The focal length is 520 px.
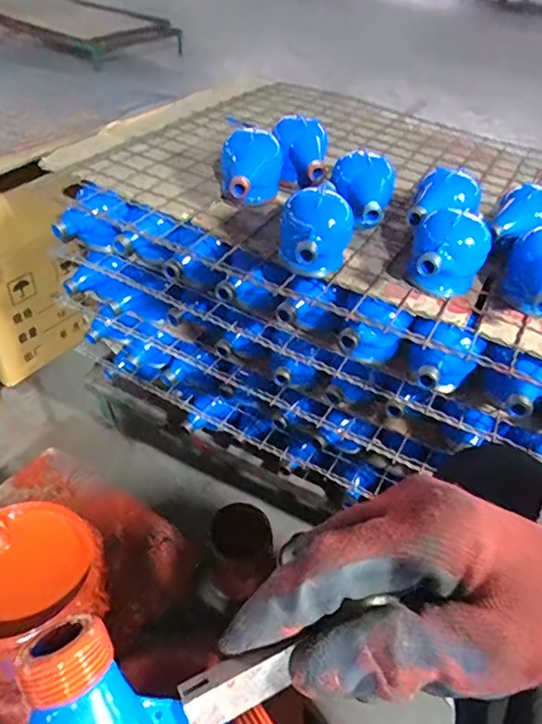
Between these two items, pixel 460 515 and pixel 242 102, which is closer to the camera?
pixel 460 515

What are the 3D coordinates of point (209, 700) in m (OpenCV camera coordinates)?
(-0.020, 0.108, 0.166)

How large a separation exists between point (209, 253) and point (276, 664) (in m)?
0.567

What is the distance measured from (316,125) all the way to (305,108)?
348 mm

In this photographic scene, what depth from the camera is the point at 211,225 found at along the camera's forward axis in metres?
0.688

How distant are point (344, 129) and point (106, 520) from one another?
2.646 feet

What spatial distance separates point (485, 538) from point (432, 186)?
58.0 cm

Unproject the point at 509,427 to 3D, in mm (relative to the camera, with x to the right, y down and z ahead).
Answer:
(281, 77, 612)

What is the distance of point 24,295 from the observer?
1.017 m

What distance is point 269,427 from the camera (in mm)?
835

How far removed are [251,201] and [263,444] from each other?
0.352 metres

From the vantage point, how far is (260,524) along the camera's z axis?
0.760m

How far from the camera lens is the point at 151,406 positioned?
0.931 m

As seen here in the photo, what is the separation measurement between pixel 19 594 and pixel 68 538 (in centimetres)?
6.4

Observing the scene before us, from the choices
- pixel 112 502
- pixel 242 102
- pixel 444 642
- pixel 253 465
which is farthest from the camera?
pixel 242 102

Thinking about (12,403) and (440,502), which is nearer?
(440,502)

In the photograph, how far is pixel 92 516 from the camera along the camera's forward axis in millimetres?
685

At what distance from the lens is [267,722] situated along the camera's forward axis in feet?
0.543

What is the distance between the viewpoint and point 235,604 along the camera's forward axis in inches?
30.64

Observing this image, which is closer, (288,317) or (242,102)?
(288,317)

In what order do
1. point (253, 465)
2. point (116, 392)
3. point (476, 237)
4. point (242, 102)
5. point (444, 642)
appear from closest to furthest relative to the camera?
point (444, 642)
point (476, 237)
point (253, 465)
point (116, 392)
point (242, 102)

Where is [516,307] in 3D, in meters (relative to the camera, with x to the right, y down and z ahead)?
(0.282, -0.062, 0.599)

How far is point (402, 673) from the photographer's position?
0.525 feet
